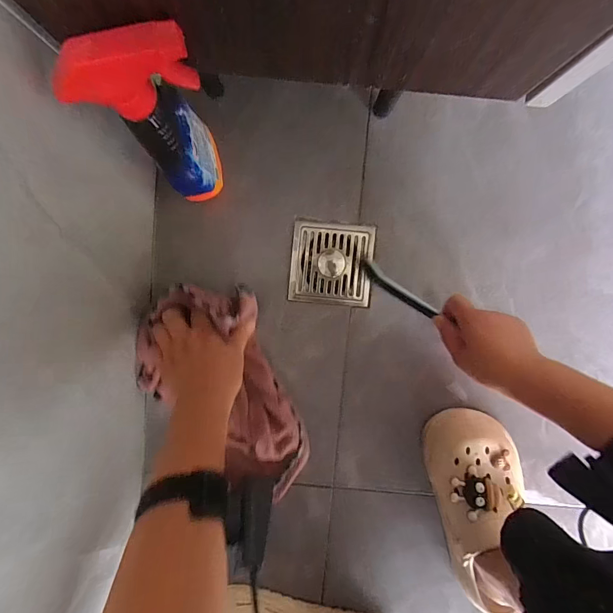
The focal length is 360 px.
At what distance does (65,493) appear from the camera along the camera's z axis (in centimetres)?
31.2

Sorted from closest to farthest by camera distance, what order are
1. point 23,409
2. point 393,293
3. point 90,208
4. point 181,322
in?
point 23,409 < point 90,208 < point 181,322 < point 393,293

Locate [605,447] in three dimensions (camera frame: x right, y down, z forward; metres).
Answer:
(0.239, 0.113, 0.292)

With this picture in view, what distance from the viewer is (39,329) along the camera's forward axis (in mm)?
261

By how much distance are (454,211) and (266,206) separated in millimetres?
225

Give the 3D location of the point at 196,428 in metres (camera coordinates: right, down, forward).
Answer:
(-0.099, 0.110, 0.327)

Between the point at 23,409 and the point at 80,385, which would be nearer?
the point at 23,409

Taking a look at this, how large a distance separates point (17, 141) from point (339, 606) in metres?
0.595

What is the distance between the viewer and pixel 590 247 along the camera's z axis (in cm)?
43.3

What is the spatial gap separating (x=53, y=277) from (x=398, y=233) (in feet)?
1.143

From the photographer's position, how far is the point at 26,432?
0.257 m

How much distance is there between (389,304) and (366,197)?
131 millimetres

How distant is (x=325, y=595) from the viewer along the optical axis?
477mm

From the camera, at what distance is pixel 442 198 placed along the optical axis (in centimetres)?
43.5

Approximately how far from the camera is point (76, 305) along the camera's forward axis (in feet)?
0.987

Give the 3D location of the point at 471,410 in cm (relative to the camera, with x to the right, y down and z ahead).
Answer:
(19.9, 12.6, 44.0)

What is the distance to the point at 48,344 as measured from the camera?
27.2 centimetres

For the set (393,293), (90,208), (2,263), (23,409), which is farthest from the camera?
(393,293)

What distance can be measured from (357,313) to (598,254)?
0.295 metres

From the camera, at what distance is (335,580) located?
1.570 feet

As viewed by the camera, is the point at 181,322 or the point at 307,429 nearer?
the point at 181,322

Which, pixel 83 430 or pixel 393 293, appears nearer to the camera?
pixel 83 430

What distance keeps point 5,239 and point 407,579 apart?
0.569 metres
